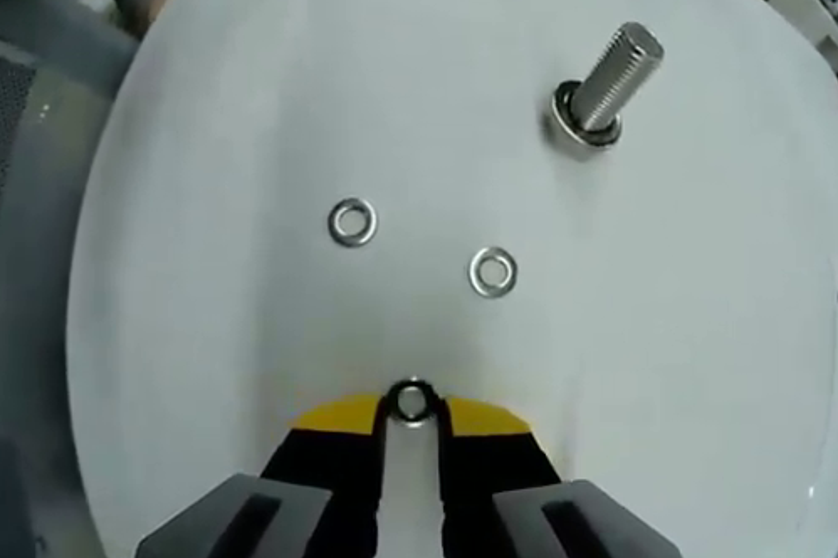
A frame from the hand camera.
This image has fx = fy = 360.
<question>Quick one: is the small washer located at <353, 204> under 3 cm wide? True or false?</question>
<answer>true</answer>
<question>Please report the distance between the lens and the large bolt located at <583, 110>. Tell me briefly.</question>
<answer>That's 12.3 cm.</answer>
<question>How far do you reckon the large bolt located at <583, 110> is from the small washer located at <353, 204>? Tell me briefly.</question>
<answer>Straight line: 10.1 cm.</answer>
